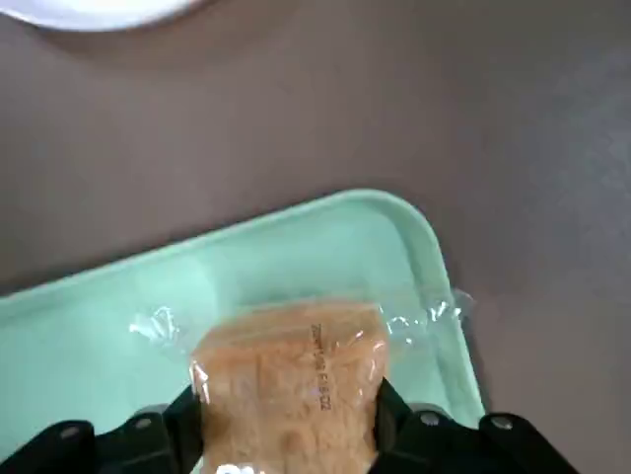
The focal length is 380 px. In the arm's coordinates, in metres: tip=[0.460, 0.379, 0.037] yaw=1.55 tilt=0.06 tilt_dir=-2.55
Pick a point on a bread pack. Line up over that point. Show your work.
Bread pack: at (288, 377)
Spot straight below the gripper: (295, 372)
Offset right in the image ≈ -0.001 m
Offset up in the image ≈ 0.006 m
Image right, in the arm's axes = (cos(yaw), sin(yaw)) = (cos(1.55), sin(1.55)) = (0.021, 1.000)
Image up, in the arm's axes = (-sin(yaw), cos(yaw)) = (-1.000, 0.021)
Move = offset right * image right + offset up * image up = -0.001 * (0.021, 1.000) + 0.006 * (-1.000, 0.021) = (-0.006, -0.001) m
Target = tip + move = (0.460, 0.379) + (-0.006, -0.001) = (0.454, 0.378) m
Distance to move = sqrt((-0.006)^2 + (-0.001)^2) = 0.006 m
Lined up to begin with (within 0.02 m)? 0.006 < 0.02, so yes
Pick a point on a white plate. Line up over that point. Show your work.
White plate: at (104, 14)
Spot straight below the gripper: (295, 372)
Offset right in the image ≈ -0.083 m
Offset up in the image ≈ 0.151 m
Image right, in the arm's axes = (cos(yaw), sin(yaw)) = (cos(1.55), sin(1.55)) = (0.021, 1.000)
Image up, in the arm's axes = (-sin(yaw), cos(yaw)) = (-1.000, 0.021)
Move = offset right * image right + offset up * image up = -0.083 * (0.021, 1.000) + 0.151 * (-1.000, 0.021) = (-0.153, -0.080) m
Target = tip + move = (0.460, 0.379) + (-0.153, -0.080) = (0.307, 0.299) m
Distance to move = sqrt((-0.153)^2 + (-0.080)^2) = 0.173 m
Lined up to begin with (within 0.02 m)? 0.173 >= 0.02, so no
